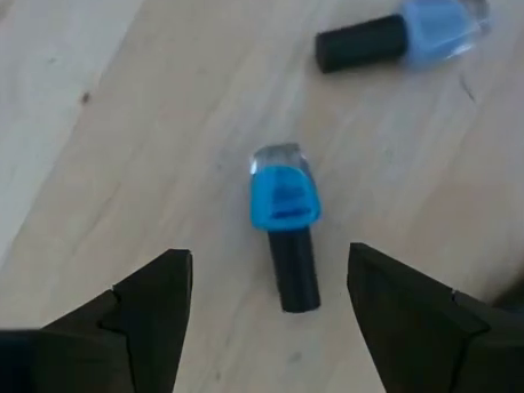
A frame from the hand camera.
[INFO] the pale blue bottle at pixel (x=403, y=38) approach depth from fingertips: 5.3 centimetres
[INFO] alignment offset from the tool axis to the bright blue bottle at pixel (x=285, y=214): right: 0.9 centimetres, then up: 0.0 centimetres
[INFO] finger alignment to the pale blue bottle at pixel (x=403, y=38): right: 5.3 centimetres, then up: 6.2 centimetres
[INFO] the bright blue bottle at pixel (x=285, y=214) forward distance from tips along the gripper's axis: 3.0 centimetres
